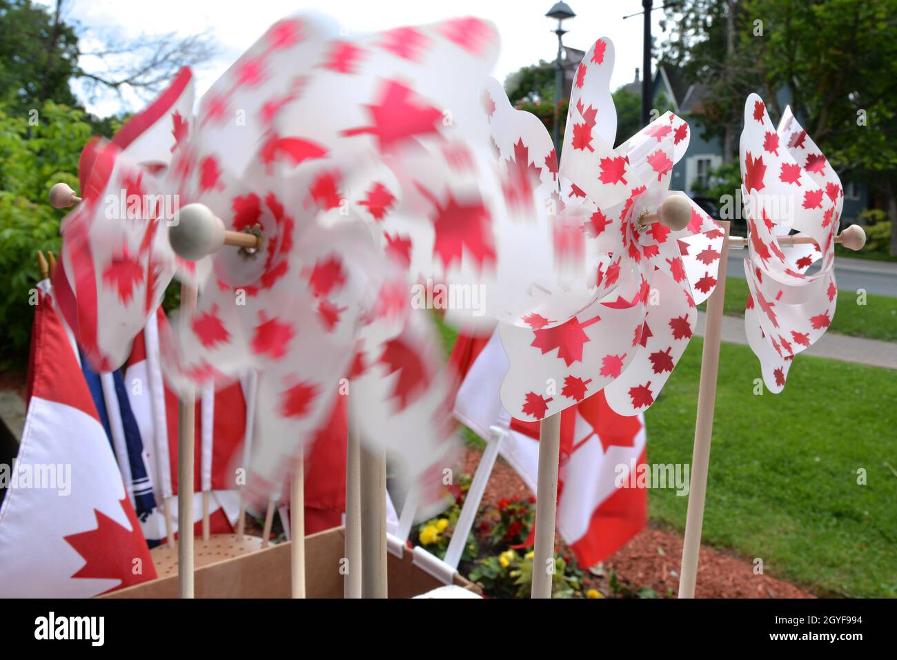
* **closer: the cardboard box at 277,576 or the wooden dowel stick at 703,424:** The wooden dowel stick
* **distant one of the pinwheel at 589,263, the wooden pinwheel axle at 844,239:** The wooden pinwheel axle
* **the surface at 206,348 camera depth:** 0.52 metres
* **camera-to-surface at 580,531 distance:** 0.92 metres
* **depth to the surface at 355,70:** 0.50 metres
* **distance between the wooden dowel stick at 703,424 and the wooden pinwheel axle at 844,239:** 0.15 metres
